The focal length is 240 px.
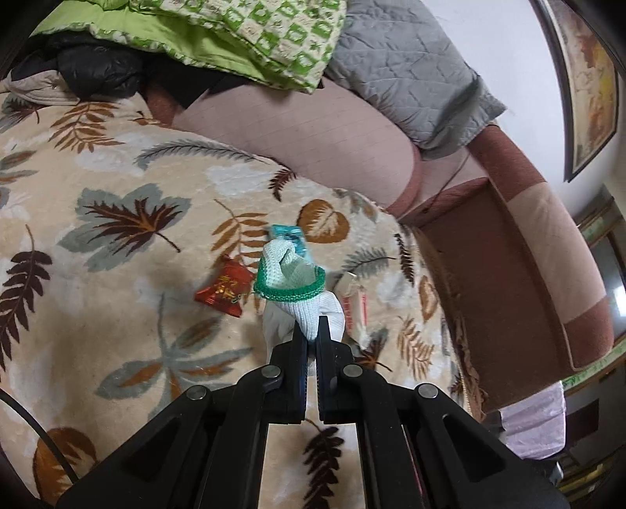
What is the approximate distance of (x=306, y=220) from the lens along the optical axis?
43.2 centimetres

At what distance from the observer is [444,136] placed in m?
0.626

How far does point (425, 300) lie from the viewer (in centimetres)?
56.5

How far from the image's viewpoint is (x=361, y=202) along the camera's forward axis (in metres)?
0.613

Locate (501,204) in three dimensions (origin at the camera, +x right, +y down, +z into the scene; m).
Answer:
(0.637, -0.187, 0.607)

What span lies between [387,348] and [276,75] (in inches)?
20.94

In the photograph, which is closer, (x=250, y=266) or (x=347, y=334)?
(x=250, y=266)

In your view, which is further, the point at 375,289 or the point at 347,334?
the point at 375,289

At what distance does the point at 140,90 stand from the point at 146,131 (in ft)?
0.368

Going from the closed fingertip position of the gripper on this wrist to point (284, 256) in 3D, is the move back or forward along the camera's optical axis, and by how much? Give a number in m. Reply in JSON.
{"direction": "back", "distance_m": 0.018}

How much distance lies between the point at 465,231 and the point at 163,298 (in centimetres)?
87.9

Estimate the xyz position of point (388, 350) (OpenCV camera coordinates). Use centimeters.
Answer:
(13.6, 15.9, 39.3)

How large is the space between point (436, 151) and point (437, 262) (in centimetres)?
39.0

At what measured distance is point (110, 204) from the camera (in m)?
0.210

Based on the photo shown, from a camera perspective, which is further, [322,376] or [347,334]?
[347,334]

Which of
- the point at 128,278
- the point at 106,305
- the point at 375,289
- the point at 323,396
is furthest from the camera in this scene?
the point at 375,289

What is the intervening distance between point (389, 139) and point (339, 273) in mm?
429

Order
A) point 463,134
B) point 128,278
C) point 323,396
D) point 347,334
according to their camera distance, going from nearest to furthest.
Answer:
1. point 323,396
2. point 128,278
3. point 347,334
4. point 463,134

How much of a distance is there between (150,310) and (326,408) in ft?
0.685

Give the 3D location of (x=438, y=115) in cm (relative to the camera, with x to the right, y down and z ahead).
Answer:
(40.3, -46.1, 58.6)

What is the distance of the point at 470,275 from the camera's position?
0.676 metres

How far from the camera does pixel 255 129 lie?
0.421 metres

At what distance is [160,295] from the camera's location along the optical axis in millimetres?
209

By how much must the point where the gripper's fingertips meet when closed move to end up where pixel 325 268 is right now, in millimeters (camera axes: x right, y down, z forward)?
(24, -21, 270)

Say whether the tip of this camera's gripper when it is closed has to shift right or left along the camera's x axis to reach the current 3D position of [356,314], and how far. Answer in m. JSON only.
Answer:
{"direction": "right", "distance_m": 0.066}

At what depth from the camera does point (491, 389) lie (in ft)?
1.659

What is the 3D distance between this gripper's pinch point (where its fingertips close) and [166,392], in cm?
16.6
